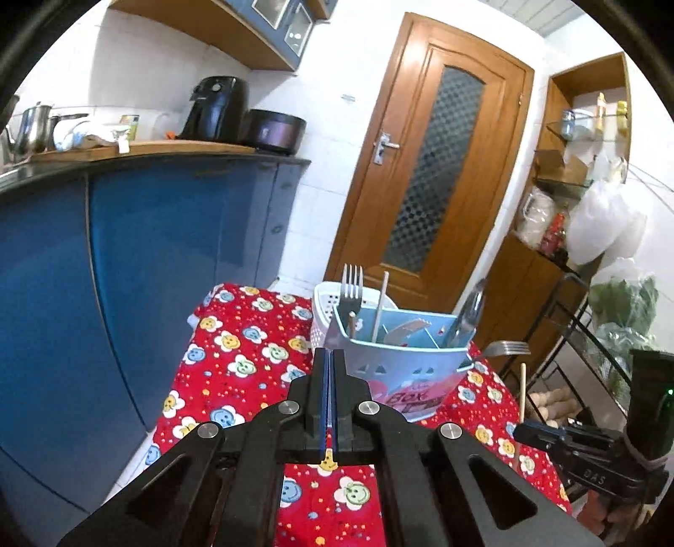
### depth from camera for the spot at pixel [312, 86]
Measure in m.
1.158m

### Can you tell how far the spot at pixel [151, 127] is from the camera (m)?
0.718m

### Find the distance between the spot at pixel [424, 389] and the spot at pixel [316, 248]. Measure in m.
1.392m

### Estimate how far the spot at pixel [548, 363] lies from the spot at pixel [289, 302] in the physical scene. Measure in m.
0.798m

